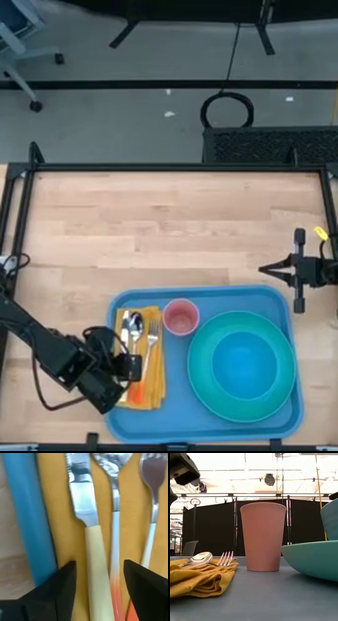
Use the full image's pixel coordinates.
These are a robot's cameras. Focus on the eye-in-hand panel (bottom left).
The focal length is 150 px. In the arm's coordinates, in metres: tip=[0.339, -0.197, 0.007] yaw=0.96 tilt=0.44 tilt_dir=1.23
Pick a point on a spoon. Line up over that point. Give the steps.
Spoon: pixel (111, 481)
Where the gripper would land: (98, 565)
Error right in the image: about 0.009 m
Error up in the image: about 0.058 m
Image right, in the arm's axes = (cos(yaw), sin(yaw)) = (cos(0.96), sin(0.96)) = (0.574, 0.819)
Image up, in the arm's axes = (-sin(yaw), cos(yaw)) = (-0.819, 0.574)
Move = error right * image right + error up * image up = 0.009 * (0.574, 0.819) + 0.058 * (-0.819, 0.574) = (-0.042, 0.041) m
Goal = tip + move = (0.339, -0.197) + (-0.042, 0.041) = (0.297, -0.156) m
Length of the move = sqrt((-0.042)^2 + 0.041^2) = 0.059 m
Lined up already (within 0.02 m)? 0.059 >= 0.02, so no
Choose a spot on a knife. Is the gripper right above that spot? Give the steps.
Knife: pixel (88, 523)
Where the gripper would land: (98, 565)
Error right in the image: about -0.011 m
Error up in the image: about 0.031 m
Image right, in the arm's axes = (cos(yaw), sin(yaw)) = (cos(0.96), sin(0.96)) = (0.574, 0.819)
Image up, in the arm's axes = (-sin(yaw), cos(yaw)) = (-0.819, 0.574)
Move = error right * image right + error up * image up = -0.011 * (0.574, 0.819) + 0.031 * (-0.819, 0.574) = (-0.032, 0.009) m
Goal = tip + move = (0.339, -0.197) + (-0.032, 0.009) = (0.307, -0.188) m
Length of the move = sqrt((-0.032)^2 + 0.009^2) = 0.033 m
Lined up (within 0.02 m)? 0.033 >= 0.02, so no
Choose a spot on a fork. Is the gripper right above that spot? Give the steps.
Fork: pixel (152, 485)
Where the gripper would land: (98, 565)
Error right in the image: about 0.050 m
Error up in the image: about 0.057 m
Image right, in the arm's axes = (cos(yaw), sin(yaw)) = (cos(0.96), sin(0.96)) = (0.574, 0.819)
Image up, in the arm's axes = (-sin(yaw), cos(yaw)) = (-0.819, 0.574)
Move = error right * image right + error up * image up = 0.050 * (0.574, 0.819) + 0.057 * (-0.819, 0.574) = (-0.018, 0.074) m
Goal = tip + move = (0.339, -0.197) + (-0.018, 0.074) = (0.321, -0.123) m
Length of the move = sqrt((-0.018)^2 + 0.074^2) = 0.076 m
Lined up (within 0.02 m)? 0.076 >= 0.02, so no
